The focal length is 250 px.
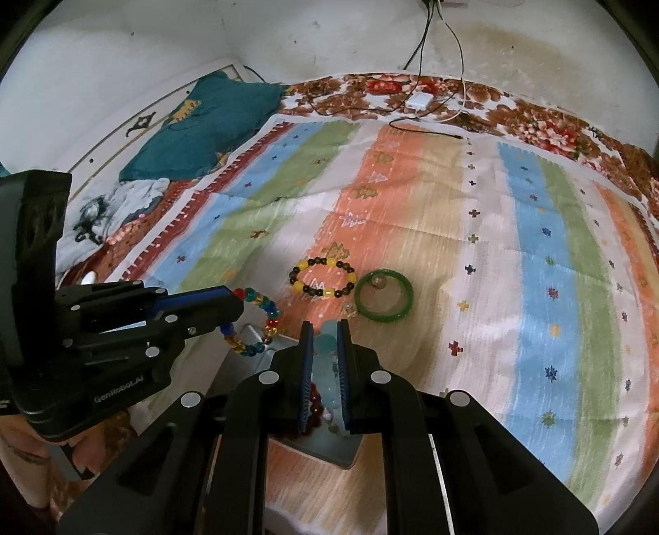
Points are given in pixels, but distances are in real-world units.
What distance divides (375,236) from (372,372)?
0.301 meters

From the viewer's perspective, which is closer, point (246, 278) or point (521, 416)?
point (521, 416)

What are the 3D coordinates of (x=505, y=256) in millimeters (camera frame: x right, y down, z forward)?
(255, -20, 301)

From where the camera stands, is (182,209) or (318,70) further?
(318,70)

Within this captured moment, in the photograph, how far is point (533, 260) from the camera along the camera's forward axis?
0.285m

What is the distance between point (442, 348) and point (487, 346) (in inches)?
2.26

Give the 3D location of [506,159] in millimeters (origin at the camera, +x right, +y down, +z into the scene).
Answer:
(422, -262, 450)

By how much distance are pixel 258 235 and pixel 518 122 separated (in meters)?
0.831

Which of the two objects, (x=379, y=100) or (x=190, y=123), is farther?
(x=379, y=100)

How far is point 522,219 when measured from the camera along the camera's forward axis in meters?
0.331

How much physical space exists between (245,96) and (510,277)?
0.976 m

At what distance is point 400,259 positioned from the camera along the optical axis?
336 millimetres

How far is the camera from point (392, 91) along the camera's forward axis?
2.389ft

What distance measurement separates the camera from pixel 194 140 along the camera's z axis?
23.52 inches

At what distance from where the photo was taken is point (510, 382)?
20.5 centimetres

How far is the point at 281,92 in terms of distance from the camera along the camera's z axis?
0.831 metres

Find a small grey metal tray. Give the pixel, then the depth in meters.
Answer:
[330,447], 0.207 meters

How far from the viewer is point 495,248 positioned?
0.312 metres
